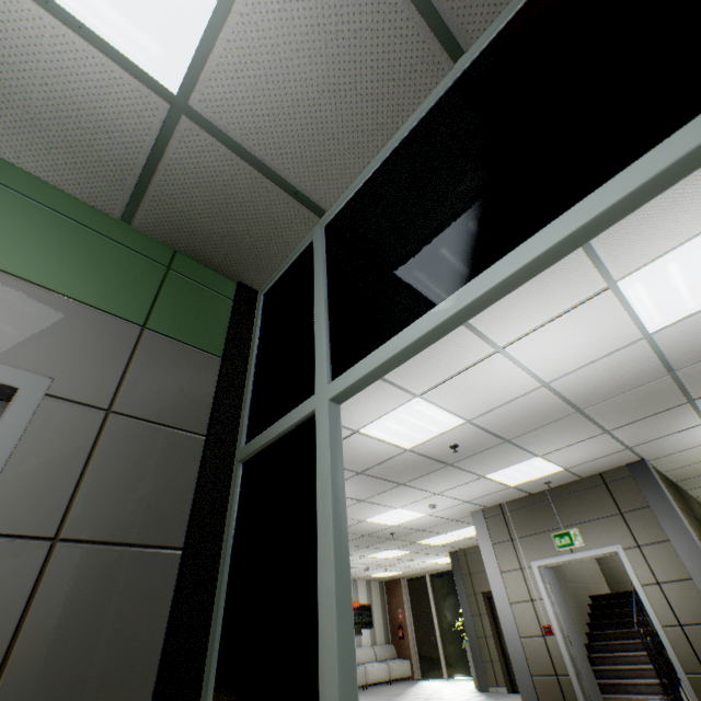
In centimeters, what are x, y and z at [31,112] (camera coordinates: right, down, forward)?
(-150, -112, 165)

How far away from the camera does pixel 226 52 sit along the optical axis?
1536 mm

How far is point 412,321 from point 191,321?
1.43 m

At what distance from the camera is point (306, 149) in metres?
1.86

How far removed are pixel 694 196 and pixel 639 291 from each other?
0.82 meters

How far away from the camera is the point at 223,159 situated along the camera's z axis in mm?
1868

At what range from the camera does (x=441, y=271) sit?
3.89 ft

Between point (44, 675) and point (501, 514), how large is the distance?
7.86 m

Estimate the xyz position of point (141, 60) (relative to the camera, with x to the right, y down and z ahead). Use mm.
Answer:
(-916, -1271, 1538)

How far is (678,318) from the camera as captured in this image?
3160mm

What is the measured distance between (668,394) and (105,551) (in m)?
5.62

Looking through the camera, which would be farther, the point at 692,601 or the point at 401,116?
the point at 692,601

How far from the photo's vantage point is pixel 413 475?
5766mm

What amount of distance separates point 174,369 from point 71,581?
938 millimetres

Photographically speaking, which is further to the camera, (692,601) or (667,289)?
(692,601)

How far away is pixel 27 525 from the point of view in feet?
3.84

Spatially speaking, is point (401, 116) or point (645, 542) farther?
point (645, 542)

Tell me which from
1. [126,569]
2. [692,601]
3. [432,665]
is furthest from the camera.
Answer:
[432,665]

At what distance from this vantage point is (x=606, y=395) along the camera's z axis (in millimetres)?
4168

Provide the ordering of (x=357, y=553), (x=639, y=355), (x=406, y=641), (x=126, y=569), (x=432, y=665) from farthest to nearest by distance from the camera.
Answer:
(x=406, y=641) > (x=432, y=665) > (x=357, y=553) > (x=639, y=355) > (x=126, y=569)

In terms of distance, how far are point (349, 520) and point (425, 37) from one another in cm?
791

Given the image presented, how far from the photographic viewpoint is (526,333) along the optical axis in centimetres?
319

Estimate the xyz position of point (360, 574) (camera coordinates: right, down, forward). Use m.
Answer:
(0.41, 8.83, 13.82)
